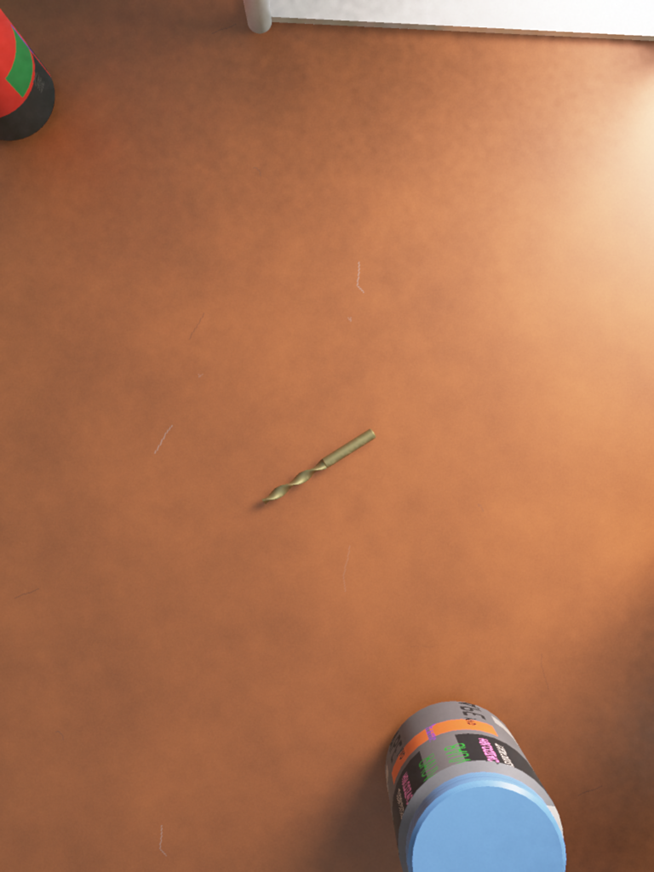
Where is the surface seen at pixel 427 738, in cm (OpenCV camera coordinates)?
(5.3, 16.1, 52.5)

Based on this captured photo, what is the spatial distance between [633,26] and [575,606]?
0.34 metres

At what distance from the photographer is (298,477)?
0.58 metres

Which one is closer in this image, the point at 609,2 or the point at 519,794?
the point at 519,794

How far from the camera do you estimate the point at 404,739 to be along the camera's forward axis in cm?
55.1

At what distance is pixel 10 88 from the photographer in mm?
515

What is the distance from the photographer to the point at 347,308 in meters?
0.58

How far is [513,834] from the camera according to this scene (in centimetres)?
45.3

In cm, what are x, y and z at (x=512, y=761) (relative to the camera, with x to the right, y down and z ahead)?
(9.1, 15.9, 48.2)

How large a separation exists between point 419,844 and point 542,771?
15.5cm

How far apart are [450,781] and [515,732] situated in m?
0.13

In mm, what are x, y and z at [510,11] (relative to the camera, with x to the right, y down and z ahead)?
(107, -247, 573)

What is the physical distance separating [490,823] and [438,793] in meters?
0.03

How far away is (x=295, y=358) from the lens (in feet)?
1.91

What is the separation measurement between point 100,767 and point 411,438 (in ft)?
0.88

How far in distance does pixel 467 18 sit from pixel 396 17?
0.135ft

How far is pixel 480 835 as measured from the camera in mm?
453

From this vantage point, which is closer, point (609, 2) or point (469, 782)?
point (469, 782)

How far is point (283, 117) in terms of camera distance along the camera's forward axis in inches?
22.87

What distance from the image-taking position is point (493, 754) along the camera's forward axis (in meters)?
0.48

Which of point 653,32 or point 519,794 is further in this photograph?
point 653,32
